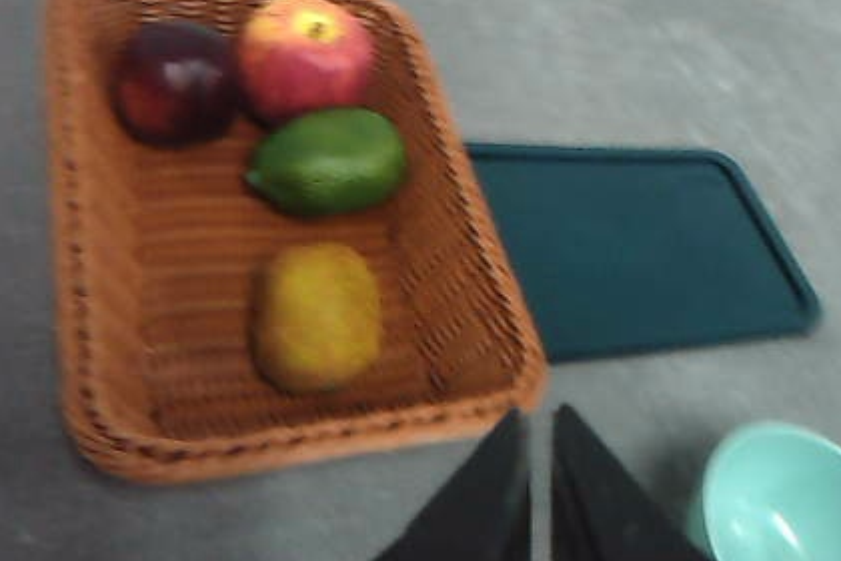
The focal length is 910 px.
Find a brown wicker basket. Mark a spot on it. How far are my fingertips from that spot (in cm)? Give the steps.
Where the fingertips would meet: at (549, 434), depth ≈ 12.3 cm
Brown wicker basket: at (103, 393), depth ≈ 33.2 cm
Ahead = object depth - fingertip depth = 33.2 - 12.3 = 20.9 cm
Right of the fingertips ≈ -16.1 cm
Down from the fingertips ≈ 3.5 cm
Straight-line distance = √(ahead² + right² + down²) = √(20.9² + (-16.1)² + 3.5²) = 26.6 cm
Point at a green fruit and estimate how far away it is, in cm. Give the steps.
Pixel: (331, 159)
Edge pixels: (247, 179), (402, 148)
Size in the image = √((402 - 247)² + (179 - 148)²) = 158 px
Physical size ≈ 7.9 cm
Depth = focal length · physical size / size in the image = 910 · 7.9 / 158 = 45.5 cm
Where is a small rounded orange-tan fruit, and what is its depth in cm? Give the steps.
Pixel: (313, 317)
Edge pixels: (318, 243), (318, 391)
Size in the image = 391 - 243 = 148 px
Physical size ≈ 6.6 cm
Depth = focal length · physical size / size in the image = 910 · 6.6 / 148 = 40.6 cm
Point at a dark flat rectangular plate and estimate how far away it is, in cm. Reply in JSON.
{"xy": [639, 249], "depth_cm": 59.1}
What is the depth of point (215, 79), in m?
0.46
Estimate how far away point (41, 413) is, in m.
0.38
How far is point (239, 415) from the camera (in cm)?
40.4
